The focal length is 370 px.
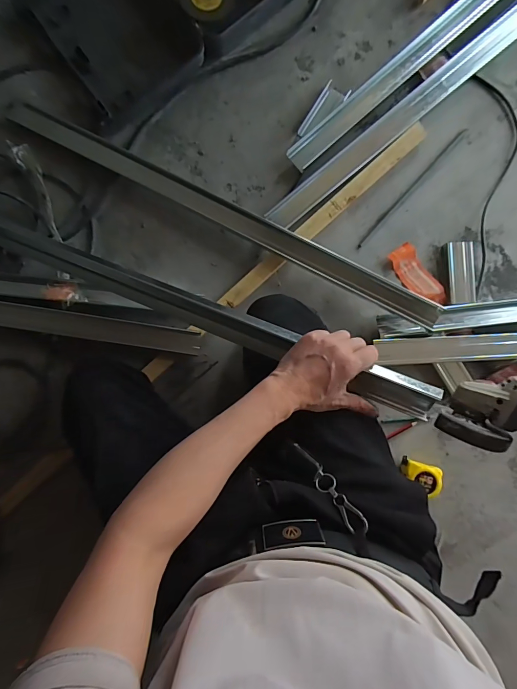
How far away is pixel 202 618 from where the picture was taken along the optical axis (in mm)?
291

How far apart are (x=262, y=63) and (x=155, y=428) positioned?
746 millimetres

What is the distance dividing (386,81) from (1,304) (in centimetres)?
87.6

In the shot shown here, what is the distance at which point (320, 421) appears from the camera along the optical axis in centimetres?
52.9

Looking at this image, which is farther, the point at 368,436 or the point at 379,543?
the point at 368,436

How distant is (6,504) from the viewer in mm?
670

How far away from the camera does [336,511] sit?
0.419m

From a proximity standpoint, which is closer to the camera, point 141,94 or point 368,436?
point 368,436

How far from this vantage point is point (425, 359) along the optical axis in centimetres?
71.8

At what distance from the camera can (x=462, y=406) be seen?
1.665ft

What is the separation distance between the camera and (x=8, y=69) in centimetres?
77.8

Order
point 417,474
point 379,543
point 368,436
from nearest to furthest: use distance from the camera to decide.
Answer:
point 379,543 → point 368,436 → point 417,474

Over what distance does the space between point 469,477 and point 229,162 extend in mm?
787

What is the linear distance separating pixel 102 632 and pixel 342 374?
351 mm

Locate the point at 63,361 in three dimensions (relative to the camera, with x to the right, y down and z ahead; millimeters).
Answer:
(-390, 37, 719)

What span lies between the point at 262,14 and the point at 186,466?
34.00 inches

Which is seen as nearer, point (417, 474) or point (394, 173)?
point (417, 474)

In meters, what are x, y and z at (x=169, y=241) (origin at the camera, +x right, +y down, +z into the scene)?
(-0.181, -0.205, 0.752)

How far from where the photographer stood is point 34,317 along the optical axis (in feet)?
2.299

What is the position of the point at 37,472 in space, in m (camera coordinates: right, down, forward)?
(-0.441, 0.258, 0.698)

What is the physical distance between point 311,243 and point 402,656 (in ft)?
2.079

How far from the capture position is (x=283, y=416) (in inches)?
17.62

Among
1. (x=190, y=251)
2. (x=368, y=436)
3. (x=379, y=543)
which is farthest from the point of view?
(x=190, y=251)
